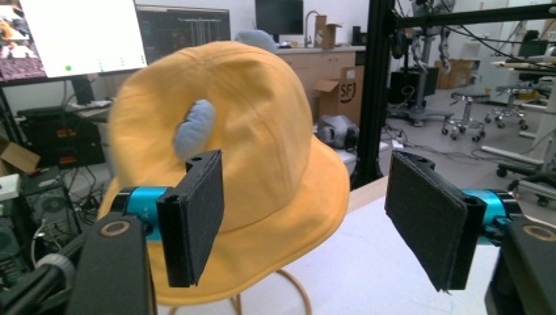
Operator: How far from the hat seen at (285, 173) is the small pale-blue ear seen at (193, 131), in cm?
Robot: Just about 6.2 centimetres.
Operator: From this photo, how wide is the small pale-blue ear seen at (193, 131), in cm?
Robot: 1.8 centimetres, roughly.
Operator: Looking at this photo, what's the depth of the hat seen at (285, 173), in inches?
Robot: 7.1 inches or so.
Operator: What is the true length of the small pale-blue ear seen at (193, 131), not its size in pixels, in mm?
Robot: It's 39 millimetres long.
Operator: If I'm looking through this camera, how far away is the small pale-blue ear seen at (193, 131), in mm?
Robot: About 169 millimetres from the camera.
